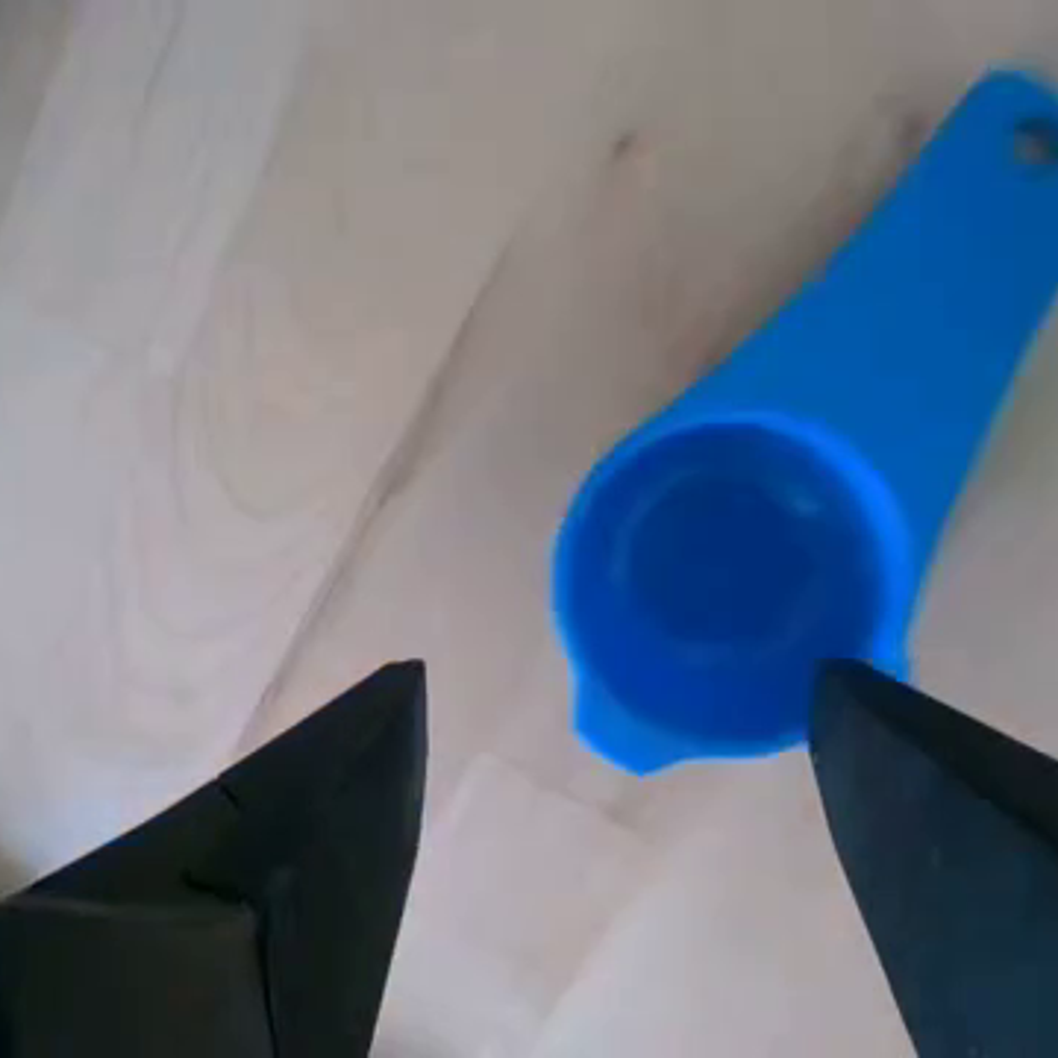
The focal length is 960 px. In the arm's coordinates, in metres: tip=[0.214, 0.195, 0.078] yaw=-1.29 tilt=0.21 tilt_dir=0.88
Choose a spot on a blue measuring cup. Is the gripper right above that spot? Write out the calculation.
Blue measuring cup: at (783, 545)
Going straight down, the gripper lands at: (651, 583)
Gap right in the image ≈ 0.024 m
Gap up in the image ≈ 0.007 m
Image right, in the arm's axes = (cos(yaw), sin(yaw)) = (cos(-1.29), sin(-1.29)) = (0.277, -0.961)
Image up, in the arm's axes = (-sin(yaw), cos(yaw)) = (0.961, 0.277)
Move = gap right · image right + gap up · image up = 0.024 · (0.277, -0.961) + 0.007 · (0.961, 0.277) = (0.013, -0.021) m
Goal = tip + move = (0.214, 0.195) + (0.013, -0.021) = (0.227, 0.174) m
Length of the move = √(0.013² + (-0.021)²) = 0.025 m
Lined up (within 0.02 m)? 0.025 ≥ 0.02, so no
